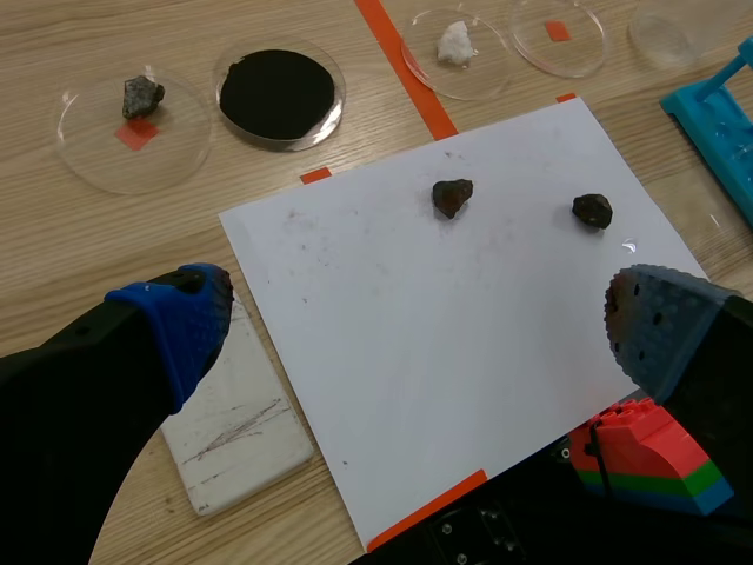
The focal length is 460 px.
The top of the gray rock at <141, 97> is 21 millimeters above the table.
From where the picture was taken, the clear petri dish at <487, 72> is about 366 millimeters away.
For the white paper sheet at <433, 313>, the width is 211 millimeters.
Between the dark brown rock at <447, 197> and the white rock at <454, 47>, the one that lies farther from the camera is the white rock.
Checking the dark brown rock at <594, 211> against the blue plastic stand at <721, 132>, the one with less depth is the dark brown rock.
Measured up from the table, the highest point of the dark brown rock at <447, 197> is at 16 millimeters.
